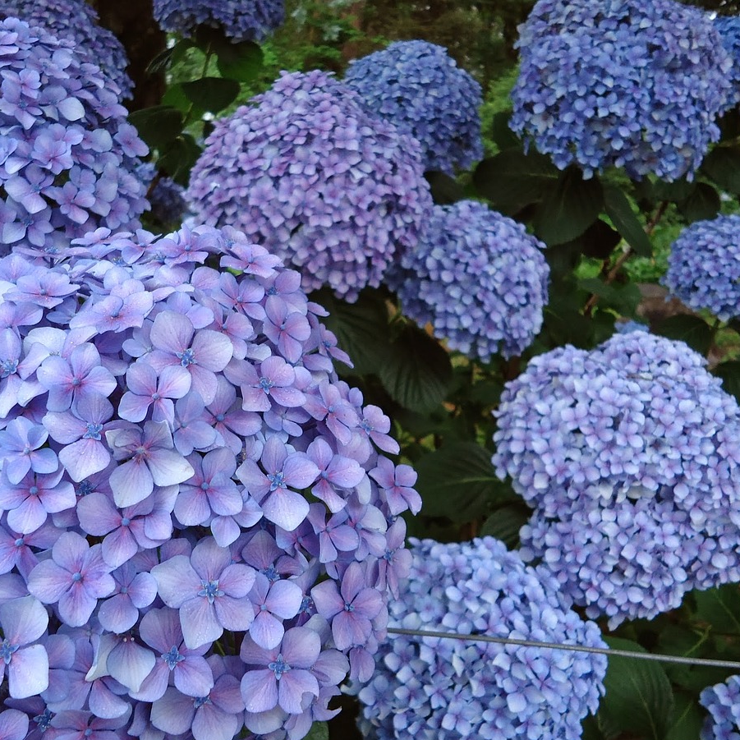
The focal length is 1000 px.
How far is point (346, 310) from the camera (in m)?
0.877
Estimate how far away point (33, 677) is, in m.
0.414
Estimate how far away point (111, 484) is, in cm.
43.1
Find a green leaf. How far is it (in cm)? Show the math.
Position in the image: (636, 696)
Endpoints: (622, 638), (645, 736)
Apparent size = √((645 − 622)² + (736 − 638)²) = 101 px
Physical size ≈ 7.5 cm
Depth = focal length × physical size ÷ apparent size = 1000 × 7.5 ÷ 101 = 74.3 cm
